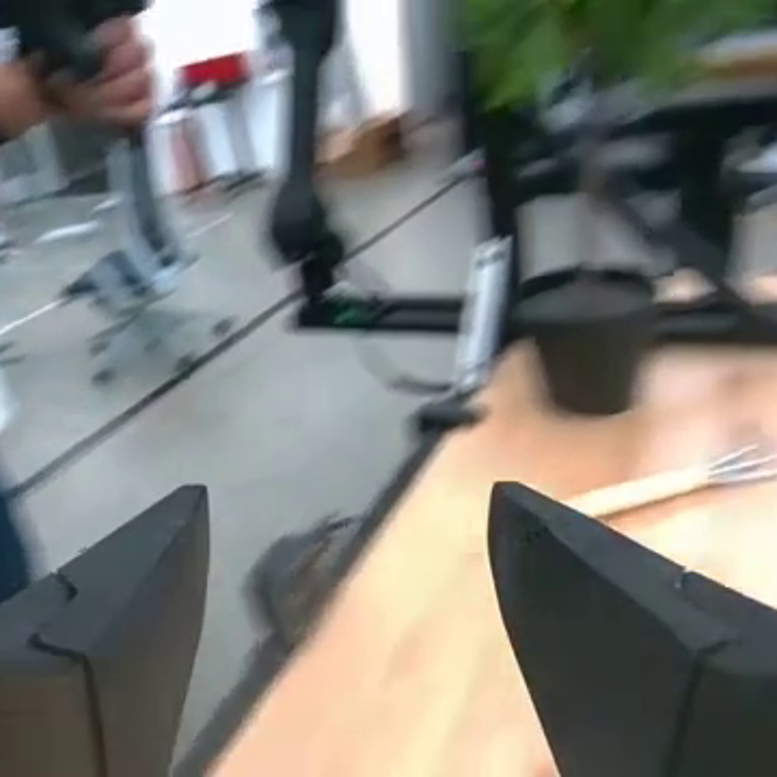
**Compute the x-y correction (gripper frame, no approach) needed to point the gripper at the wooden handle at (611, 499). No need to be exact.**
21cm to the right; 17cm down

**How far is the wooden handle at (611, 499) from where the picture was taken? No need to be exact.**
47cm

